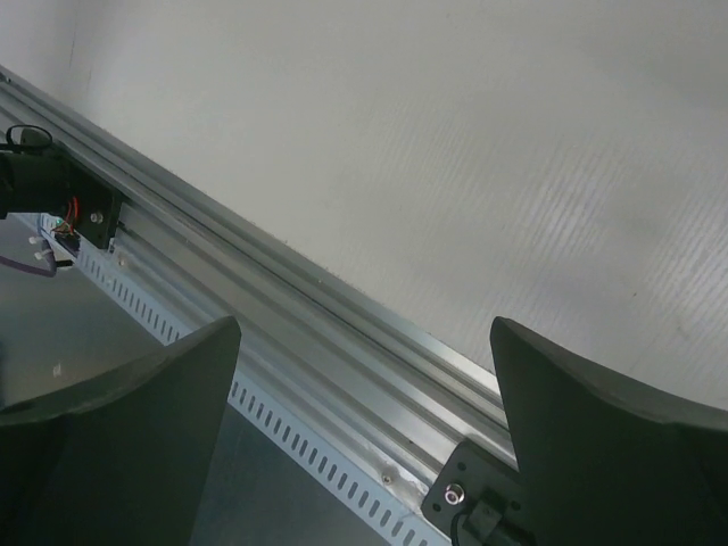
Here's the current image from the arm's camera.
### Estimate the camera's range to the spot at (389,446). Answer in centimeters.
That's 34.0 cm.

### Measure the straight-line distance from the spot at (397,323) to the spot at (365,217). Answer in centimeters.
About 8.1 cm apart.

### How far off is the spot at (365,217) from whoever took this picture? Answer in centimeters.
Close to 32.8 cm.

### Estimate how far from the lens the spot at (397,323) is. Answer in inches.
About 12.8 in from the camera.

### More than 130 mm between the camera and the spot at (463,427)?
yes

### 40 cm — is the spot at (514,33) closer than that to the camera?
yes

